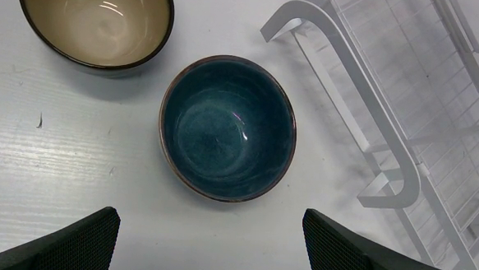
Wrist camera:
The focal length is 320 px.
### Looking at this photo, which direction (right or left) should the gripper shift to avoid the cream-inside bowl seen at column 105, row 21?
right

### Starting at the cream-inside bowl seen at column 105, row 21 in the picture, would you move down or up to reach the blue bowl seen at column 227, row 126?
down

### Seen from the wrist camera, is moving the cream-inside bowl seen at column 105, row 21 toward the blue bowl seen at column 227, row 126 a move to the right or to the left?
right

